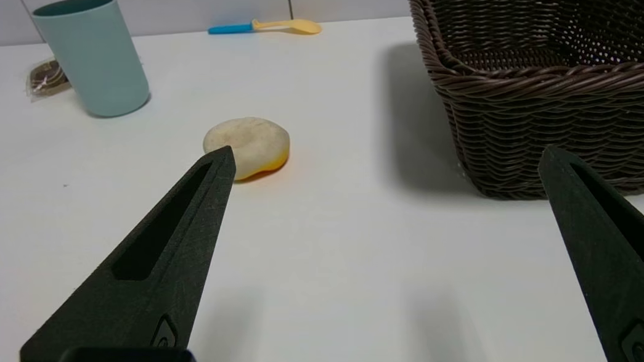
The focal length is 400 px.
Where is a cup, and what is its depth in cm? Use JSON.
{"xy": [81, 24], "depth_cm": 35.3}
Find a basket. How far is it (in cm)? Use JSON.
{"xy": [582, 50], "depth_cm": 41.9}
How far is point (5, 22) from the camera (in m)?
0.606
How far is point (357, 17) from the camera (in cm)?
62.9
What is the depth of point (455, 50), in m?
0.471
